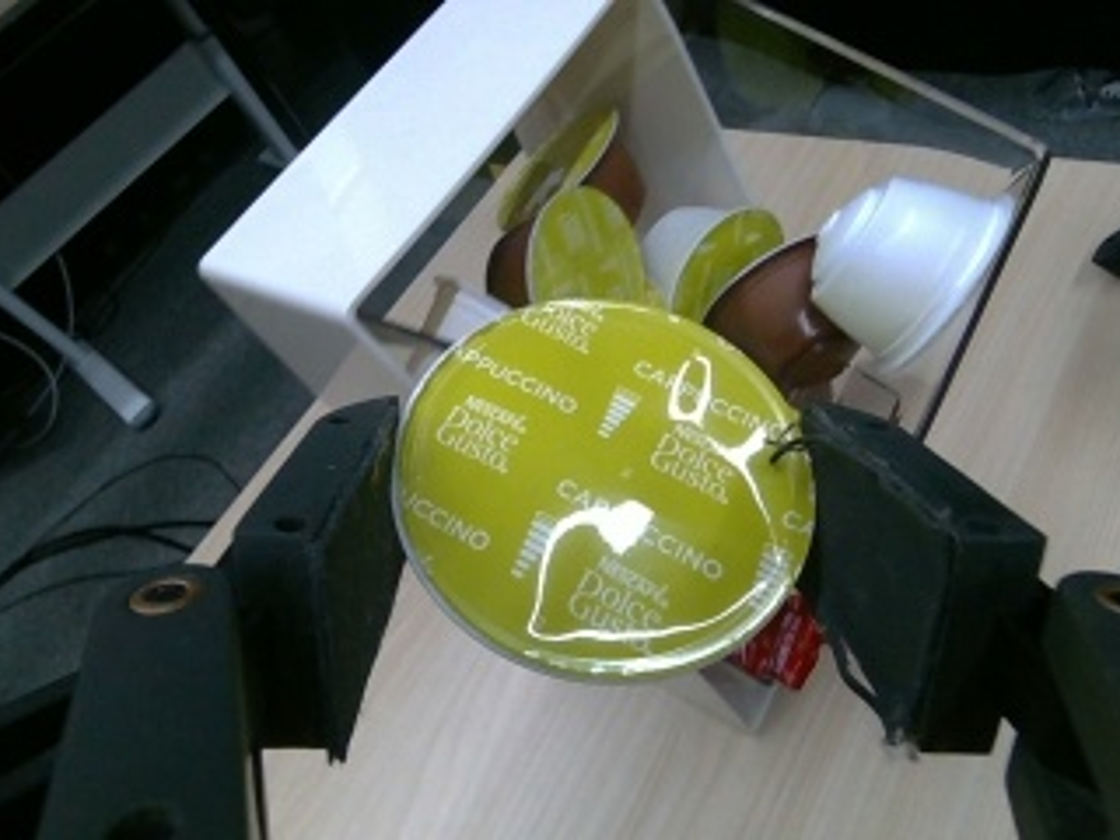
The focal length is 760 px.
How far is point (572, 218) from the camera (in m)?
0.217
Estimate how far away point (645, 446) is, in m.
0.099
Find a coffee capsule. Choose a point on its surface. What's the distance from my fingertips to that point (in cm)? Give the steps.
Where the fingertips would meet: pixel (604, 463), depth ~ 11.2 cm
Coffee capsule: pixel (600, 484), depth ~ 9.7 cm
Ahead = object depth - fingertip depth = 9.7 - 11.2 = -1.5 cm
Right of the fingertips ~ -0.2 cm
Down from the fingertips ~ 0.2 cm
Total distance = sqrt(ahead**2 + right**2 + down**2) = sqrt((-1.5)**2 + (-0.2)**2 + 0.2**2) = 1.5 cm
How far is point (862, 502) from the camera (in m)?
0.083
